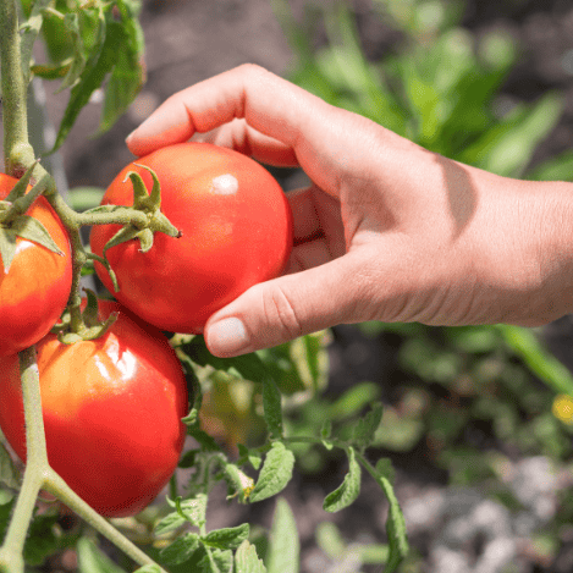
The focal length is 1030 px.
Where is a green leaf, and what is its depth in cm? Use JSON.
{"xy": [392, 518], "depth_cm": 38.7}
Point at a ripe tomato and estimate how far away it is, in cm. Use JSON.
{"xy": [103, 412], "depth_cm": 37.3}
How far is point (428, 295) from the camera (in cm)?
42.8
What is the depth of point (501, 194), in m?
0.44
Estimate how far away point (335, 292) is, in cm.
41.0
